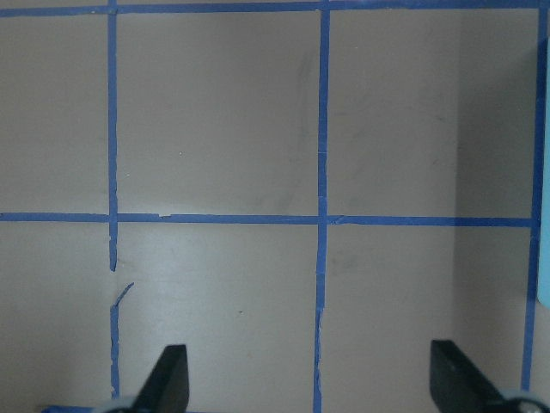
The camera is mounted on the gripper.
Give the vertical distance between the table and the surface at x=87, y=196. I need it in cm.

0.0 cm

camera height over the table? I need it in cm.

46.2 cm

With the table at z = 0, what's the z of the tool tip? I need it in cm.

30.6 cm

